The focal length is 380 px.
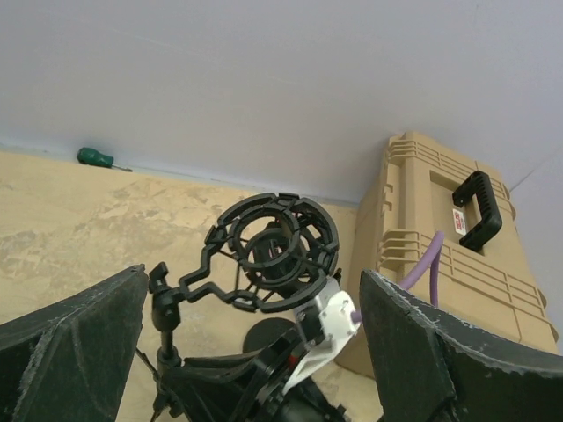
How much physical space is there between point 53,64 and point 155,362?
0.468 meters

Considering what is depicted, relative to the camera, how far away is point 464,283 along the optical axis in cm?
47.2

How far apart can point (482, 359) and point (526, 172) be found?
1.026 meters

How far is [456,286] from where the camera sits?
46.7 centimetres

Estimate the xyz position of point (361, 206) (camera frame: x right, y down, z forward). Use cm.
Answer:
(17.5, -1.1, 84.0)

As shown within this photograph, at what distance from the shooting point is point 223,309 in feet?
1.882

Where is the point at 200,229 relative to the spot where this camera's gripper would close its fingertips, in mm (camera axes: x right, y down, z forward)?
(-133, 6, 516)

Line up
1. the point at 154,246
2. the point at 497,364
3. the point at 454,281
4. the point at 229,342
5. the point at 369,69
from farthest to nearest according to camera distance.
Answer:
the point at 369,69 > the point at 154,246 > the point at 229,342 > the point at 454,281 > the point at 497,364

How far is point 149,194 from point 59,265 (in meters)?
0.200

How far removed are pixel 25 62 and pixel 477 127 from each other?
826 millimetres

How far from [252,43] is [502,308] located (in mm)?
511

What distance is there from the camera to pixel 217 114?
0.676 metres

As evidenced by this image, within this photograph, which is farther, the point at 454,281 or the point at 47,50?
the point at 47,50

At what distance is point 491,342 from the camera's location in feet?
0.265

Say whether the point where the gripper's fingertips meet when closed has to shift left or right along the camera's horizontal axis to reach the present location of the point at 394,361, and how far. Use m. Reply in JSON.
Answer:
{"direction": "right", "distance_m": 0.043}

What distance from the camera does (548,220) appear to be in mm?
869

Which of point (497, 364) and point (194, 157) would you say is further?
point (194, 157)

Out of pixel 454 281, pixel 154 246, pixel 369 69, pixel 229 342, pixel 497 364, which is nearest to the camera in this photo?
pixel 497 364

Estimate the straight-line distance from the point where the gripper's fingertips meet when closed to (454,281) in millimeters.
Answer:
398

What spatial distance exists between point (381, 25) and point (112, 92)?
0.448 meters

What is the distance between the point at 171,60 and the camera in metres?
0.590

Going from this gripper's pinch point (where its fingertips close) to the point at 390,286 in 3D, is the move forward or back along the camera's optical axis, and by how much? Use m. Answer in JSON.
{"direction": "back", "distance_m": 0.026}

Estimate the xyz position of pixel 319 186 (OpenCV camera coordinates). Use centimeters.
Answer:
(8.4, -5.4, 84.5)

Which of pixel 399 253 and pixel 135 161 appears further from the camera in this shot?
pixel 135 161

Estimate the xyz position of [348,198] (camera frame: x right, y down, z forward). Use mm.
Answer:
(157, -30, 889)

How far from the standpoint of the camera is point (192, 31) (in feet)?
1.847

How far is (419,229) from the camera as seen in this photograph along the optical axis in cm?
51.3
